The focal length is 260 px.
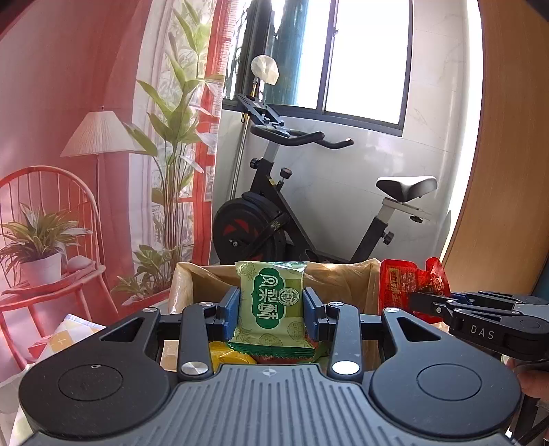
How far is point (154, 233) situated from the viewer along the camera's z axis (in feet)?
2.766

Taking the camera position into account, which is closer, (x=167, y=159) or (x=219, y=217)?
(x=167, y=159)

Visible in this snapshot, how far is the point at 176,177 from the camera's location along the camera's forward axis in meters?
0.846

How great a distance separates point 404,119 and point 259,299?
1309 mm

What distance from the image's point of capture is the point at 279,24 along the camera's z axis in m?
1.336

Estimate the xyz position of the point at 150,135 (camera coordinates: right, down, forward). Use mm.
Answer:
(-368, -300, 698)

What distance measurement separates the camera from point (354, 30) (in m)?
1.082

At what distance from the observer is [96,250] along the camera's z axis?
0.655 meters

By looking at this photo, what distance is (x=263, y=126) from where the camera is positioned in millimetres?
944

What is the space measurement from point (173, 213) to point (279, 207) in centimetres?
48.9

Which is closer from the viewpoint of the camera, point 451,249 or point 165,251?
point 451,249

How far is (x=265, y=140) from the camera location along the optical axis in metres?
1.463

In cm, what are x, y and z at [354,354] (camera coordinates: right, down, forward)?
(2.5, 3.5, 6.6)

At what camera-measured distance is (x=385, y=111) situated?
1.146 meters

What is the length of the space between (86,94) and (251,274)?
2.246 feet

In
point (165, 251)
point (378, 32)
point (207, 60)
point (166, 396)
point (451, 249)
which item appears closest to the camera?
point (166, 396)

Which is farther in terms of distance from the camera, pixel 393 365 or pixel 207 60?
pixel 207 60

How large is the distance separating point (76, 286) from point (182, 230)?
0.460 m

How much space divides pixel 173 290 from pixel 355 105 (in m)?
1.371

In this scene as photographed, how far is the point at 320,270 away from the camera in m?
0.360

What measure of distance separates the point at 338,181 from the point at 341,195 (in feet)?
0.231

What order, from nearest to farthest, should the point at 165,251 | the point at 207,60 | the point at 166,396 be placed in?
1. the point at 166,396
2. the point at 207,60
3. the point at 165,251

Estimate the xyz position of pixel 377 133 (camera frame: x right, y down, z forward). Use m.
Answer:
(0.511, -0.467, 1.070)
